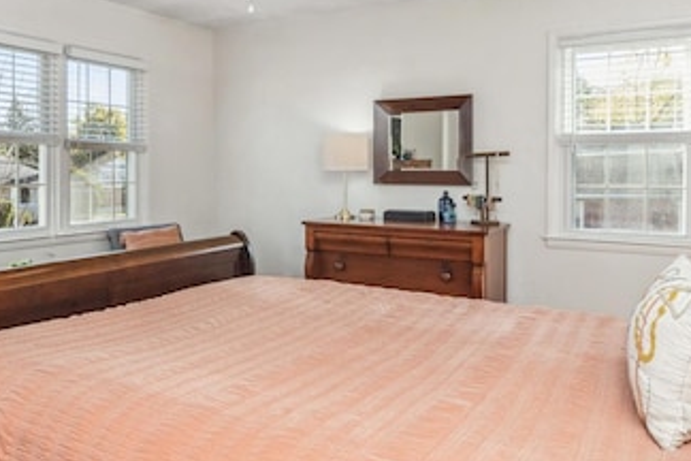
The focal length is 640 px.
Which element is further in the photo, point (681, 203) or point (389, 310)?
point (681, 203)

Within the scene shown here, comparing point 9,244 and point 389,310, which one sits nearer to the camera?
point 389,310

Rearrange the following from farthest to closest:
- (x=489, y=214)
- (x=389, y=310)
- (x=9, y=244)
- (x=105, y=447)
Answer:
(x=489, y=214)
(x=9, y=244)
(x=389, y=310)
(x=105, y=447)

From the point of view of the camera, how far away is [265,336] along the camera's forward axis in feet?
6.71

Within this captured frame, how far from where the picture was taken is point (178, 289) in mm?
2742

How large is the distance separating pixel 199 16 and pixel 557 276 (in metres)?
3.24

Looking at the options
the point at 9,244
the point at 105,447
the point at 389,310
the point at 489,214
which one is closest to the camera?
the point at 105,447

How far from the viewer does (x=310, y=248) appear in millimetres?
4554

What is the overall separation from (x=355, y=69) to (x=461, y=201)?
4.19 feet

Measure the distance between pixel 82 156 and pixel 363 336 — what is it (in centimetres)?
304

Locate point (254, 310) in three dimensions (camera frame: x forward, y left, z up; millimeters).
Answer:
(2391, 348, -296)

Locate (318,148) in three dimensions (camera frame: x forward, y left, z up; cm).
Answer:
(504, 23, 65)

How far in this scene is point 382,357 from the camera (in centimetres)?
188

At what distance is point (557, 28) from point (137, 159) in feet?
10.1

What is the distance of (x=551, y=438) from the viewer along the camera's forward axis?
132 centimetres

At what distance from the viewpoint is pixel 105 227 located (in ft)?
14.7

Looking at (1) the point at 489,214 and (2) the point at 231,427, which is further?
(1) the point at 489,214

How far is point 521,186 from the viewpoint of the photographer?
4476mm

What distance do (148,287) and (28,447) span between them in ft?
4.22

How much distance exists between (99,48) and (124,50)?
0.82 feet

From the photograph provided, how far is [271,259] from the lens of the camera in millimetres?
5315

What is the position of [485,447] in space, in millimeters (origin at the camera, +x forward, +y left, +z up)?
(1250, -249, -397)

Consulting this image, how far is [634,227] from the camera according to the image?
169 inches
